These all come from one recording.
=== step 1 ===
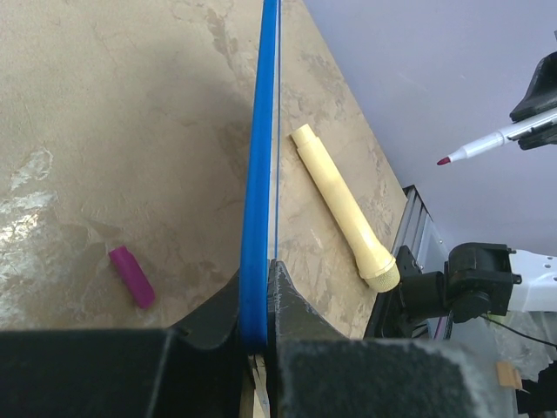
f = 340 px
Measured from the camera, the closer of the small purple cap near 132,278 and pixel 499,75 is the small purple cap near 132,278.
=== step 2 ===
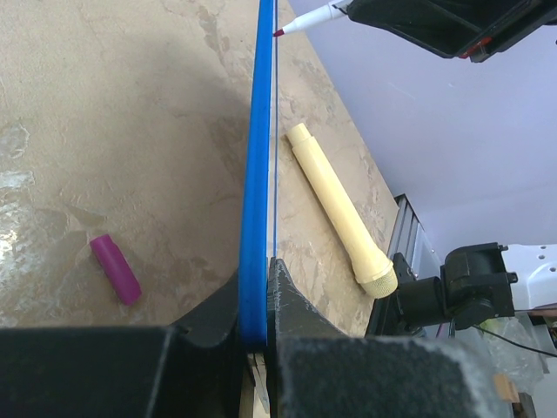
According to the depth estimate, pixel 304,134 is 401 mm from the camera.
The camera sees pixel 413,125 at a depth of 638 mm.
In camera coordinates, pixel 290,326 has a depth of 77 mm.
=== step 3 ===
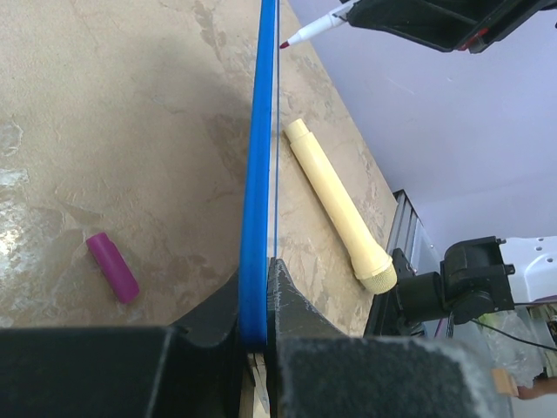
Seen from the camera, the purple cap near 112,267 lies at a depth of 189 mm.
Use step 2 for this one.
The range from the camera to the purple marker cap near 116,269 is 191 mm.
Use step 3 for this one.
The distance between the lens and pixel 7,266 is 158 mm.
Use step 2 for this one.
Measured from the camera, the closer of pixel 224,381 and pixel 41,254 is pixel 224,381.
